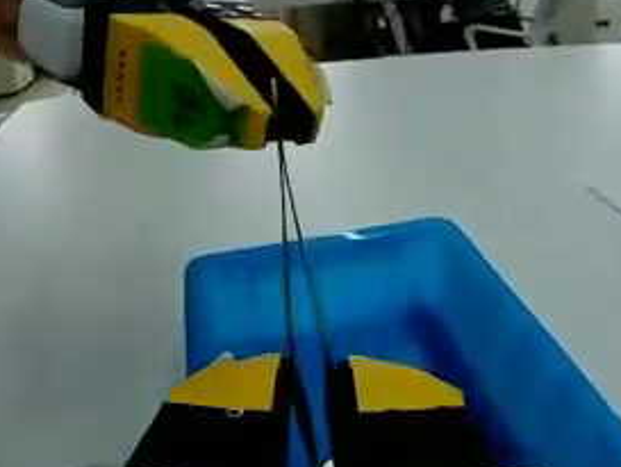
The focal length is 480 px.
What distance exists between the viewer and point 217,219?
0.328m

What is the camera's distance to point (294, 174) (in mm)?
379

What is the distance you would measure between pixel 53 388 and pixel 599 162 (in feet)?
1.394

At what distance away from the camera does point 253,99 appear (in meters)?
0.095

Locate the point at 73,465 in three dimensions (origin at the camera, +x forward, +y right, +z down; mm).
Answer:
(167, -96, 101)

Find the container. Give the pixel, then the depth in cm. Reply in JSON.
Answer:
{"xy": [499, 363], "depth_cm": 17.7}

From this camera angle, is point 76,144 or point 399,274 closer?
point 399,274

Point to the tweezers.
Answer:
[296, 272]

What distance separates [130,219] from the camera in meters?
0.333

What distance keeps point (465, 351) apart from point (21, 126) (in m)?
0.577

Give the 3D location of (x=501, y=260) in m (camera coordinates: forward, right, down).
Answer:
(0.269, 0.112, 0.019)

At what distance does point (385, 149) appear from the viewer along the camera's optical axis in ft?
1.352

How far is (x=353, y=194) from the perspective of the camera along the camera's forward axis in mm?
346

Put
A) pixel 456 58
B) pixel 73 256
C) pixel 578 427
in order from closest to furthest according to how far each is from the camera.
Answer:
pixel 578 427, pixel 73 256, pixel 456 58

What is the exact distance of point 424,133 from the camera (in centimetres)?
43.3

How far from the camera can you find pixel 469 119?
0.456 m

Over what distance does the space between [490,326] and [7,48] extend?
0.254m

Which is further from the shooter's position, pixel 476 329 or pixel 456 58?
pixel 456 58
